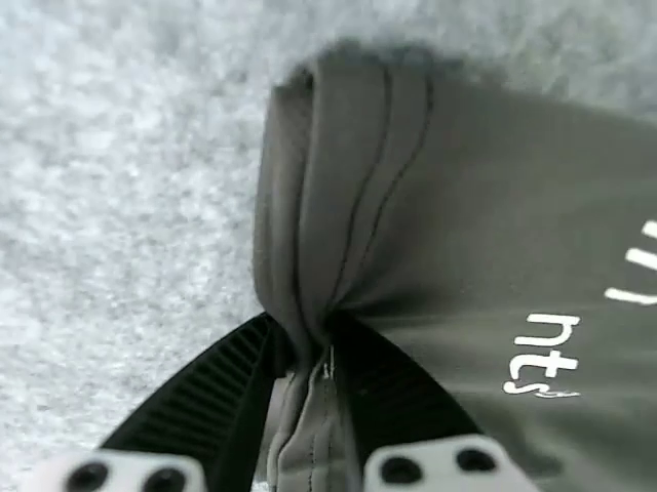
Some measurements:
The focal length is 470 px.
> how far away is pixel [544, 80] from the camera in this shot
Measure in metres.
approximately 0.067 m
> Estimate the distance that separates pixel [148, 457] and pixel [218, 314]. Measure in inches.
approximately 1.4 in
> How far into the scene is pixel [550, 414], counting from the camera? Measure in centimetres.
approximately 14.0 cm
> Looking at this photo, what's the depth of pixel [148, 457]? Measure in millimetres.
approximately 74 mm
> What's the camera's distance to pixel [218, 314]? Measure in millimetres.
approximately 105 mm
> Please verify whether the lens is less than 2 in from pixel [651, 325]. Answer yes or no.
no
